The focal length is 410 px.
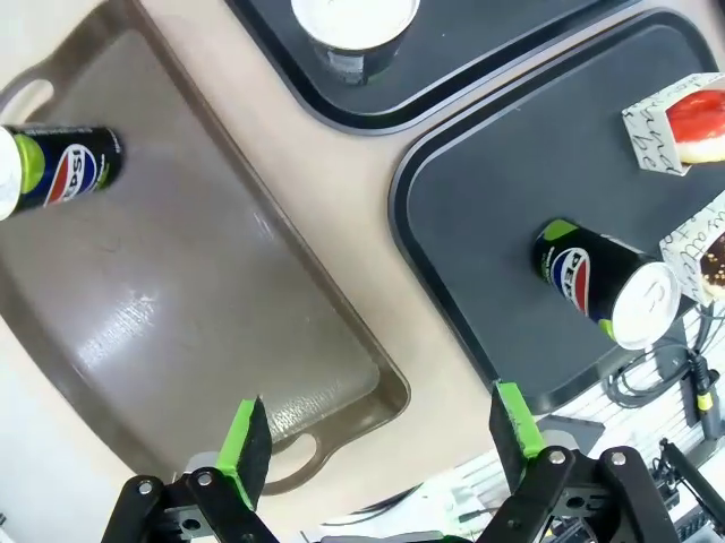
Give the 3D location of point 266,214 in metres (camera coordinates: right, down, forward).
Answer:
(-0.067, -0.044, 0.280)

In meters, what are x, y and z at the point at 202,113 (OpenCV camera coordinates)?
(-0.111, -0.113, 0.254)

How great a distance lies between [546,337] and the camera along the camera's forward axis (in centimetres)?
31.9

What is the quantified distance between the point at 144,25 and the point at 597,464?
13.59 inches

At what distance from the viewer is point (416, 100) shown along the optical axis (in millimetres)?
257

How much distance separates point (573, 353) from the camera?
1.067 feet

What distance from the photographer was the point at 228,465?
97 mm

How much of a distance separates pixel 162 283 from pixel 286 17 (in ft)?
0.708

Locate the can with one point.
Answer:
[57,170]

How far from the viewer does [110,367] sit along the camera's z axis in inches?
12.63

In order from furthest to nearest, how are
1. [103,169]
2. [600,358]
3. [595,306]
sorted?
[600,358], [103,169], [595,306]

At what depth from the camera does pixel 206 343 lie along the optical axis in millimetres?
313

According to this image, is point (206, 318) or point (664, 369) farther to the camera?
point (664, 369)

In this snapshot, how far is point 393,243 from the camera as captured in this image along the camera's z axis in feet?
0.953

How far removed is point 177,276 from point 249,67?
163 mm

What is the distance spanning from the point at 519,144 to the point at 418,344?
17.0 cm

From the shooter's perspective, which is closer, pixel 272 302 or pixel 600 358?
pixel 272 302

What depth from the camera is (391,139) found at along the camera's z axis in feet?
0.876
